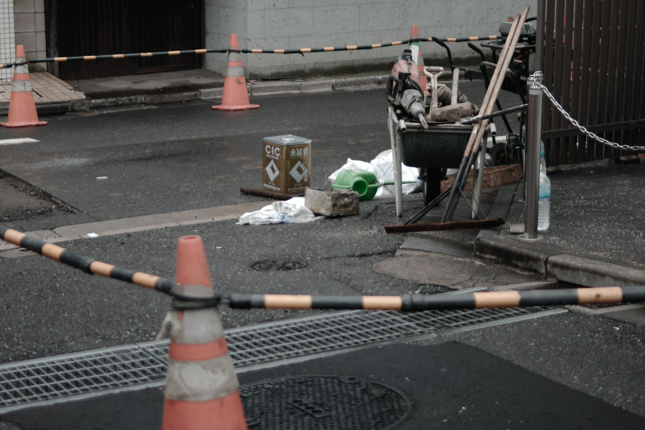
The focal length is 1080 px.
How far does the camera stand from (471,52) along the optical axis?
19.2 meters

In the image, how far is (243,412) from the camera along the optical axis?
420 centimetres

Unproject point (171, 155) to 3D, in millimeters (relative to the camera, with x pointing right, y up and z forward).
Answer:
(-1642, 641, 11686)

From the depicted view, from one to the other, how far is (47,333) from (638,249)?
157 inches

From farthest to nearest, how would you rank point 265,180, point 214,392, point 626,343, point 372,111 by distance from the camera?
1. point 372,111
2. point 265,180
3. point 626,343
4. point 214,392

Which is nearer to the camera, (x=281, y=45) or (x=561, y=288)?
(x=561, y=288)

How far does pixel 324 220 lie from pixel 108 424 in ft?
13.5

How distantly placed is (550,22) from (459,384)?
5.29 m

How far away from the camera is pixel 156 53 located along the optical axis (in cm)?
1508

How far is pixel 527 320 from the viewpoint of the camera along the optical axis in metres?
6.38

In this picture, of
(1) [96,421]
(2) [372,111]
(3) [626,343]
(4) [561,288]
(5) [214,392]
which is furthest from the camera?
(2) [372,111]

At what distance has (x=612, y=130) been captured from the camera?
10.4 metres

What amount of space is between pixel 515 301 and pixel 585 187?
18.8 ft

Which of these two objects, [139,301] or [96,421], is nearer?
[96,421]

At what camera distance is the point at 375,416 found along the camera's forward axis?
16.7 feet

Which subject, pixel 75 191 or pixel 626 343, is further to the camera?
pixel 75 191

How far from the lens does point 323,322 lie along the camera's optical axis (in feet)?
21.3

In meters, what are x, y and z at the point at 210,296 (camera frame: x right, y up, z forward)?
(-0.42, -0.30, 4.00)

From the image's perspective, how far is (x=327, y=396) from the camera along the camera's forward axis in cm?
533

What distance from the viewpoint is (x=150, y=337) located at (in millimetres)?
6235

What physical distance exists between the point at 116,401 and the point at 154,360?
0.62 m

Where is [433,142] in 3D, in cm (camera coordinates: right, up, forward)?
(85, 55, 828)

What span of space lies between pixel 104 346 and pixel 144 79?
37.5 feet
